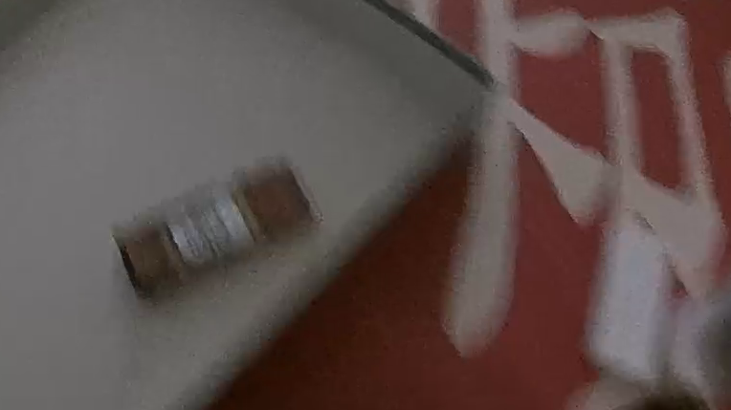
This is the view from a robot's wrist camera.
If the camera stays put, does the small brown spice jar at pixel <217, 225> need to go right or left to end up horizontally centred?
right
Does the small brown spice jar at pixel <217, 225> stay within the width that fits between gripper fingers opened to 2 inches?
yes
